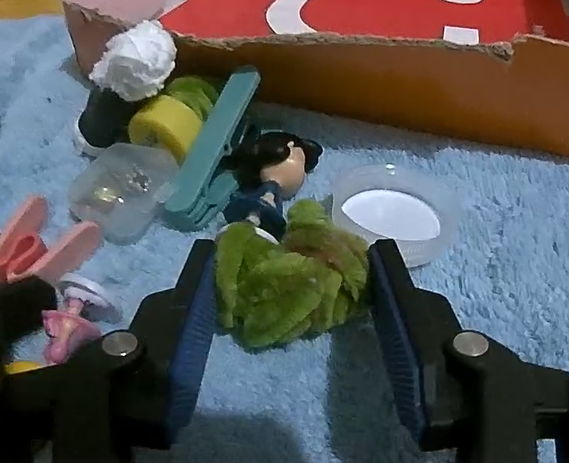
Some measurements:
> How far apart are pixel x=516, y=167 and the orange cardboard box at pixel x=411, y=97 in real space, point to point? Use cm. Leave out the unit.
5
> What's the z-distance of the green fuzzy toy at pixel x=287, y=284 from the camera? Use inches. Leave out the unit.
4
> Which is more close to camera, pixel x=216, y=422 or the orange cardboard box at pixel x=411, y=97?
pixel x=216, y=422
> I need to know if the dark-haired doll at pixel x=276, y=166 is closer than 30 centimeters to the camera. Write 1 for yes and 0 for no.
1
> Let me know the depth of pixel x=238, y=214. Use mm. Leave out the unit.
147
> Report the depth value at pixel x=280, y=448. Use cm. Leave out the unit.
11
